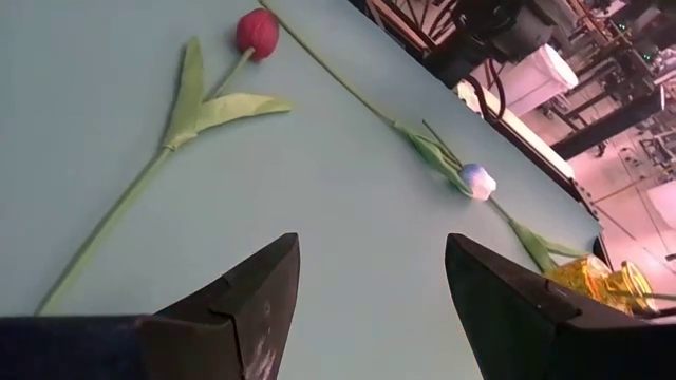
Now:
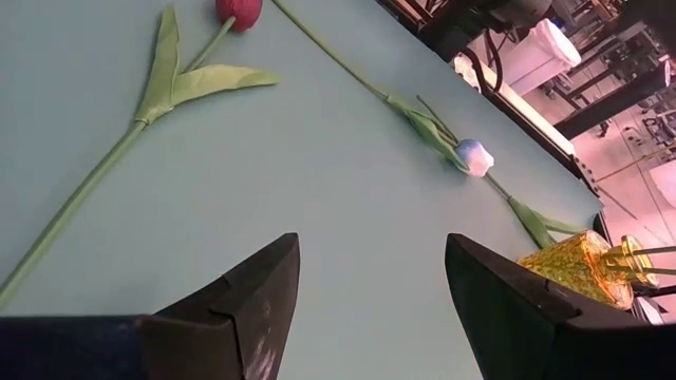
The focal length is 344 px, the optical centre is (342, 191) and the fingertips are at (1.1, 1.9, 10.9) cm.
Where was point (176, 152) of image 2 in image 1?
[199, 176]
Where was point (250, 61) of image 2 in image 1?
[267, 89]
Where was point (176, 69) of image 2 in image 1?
[200, 98]
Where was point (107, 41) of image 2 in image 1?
[136, 71]
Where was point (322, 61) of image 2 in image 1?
[333, 88]
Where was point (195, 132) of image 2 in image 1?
[216, 157]
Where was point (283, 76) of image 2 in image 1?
[296, 103]
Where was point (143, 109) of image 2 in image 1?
[169, 136]
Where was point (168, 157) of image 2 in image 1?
[191, 181]
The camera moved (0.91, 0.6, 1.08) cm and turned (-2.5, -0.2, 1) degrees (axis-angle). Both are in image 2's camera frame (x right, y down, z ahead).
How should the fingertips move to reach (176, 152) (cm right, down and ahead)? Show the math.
Same point in image 1: (199, 176)
Lens distortion: small
Corrected for the turn = (199, 176) rotated by (2.5, 0.2, -1) degrees = (200, 163)
Parallax in x = 200 - 176 = 24 px
Pixels from centre = 200 - 342 = -142 px
Depth = (focal length * move right - pixels from centre * move ahead) / parallax = (344 * 0.91 - (-142) * 1.08) / 24 = (313.04 - (-153.36)) / 24 = 466.4 / 24 = 19.4 cm
Right of the camera = (x - centre x) * depth / focal length = (176 - 342) * 19.4 / 344 = -9.4 cm
Down from the camera = (y - centre y) * depth / focal length = (152 - 191) * 19.4 / 344 = -2.2 cm
Offset = (right, down, depth) - fingertips = (-9.4, -2.2, 19.4) - (1.1, 1.9, 10.9) = (-10.5, -4.1, 8.5) cm
Is that point where the fingertips would close? no
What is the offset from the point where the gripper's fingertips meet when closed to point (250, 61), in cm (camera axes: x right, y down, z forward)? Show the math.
Same point in image 1: (267, 89)
Lens distortion: small
Corrected for the turn = (267, 89) rotated by (2.5, 0.2, -1) degrees = (265, 74)
Parallax in x = 265 - 250 = 15 px
Pixels from centre = 265 - 342 = -77 px
Depth = (focal length * move right - pixels from centre * move ahead) / parallax = (344 * 0.91 - (-77) * 1.08) / 15 = (313.04 - (-83.16)) / 15 = 396.2 / 15 = 26.4 cm
Right of the camera = (x - centre x) * depth / focal length = (250 - 342) * 26.4 / 344 = -7.1 cm
Down from the camera = (y - centre y) * depth / focal length = (61 - 191) * 26.4 / 344 = -10.0 cm
Offset = (right, down, depth) - fingertips = (-7.1, -10.0, 26.4) - (1.1, 1.9, 10.9) = (-8.2, -11.9, 15.5) cm
Is that point where the fingertips would close? no
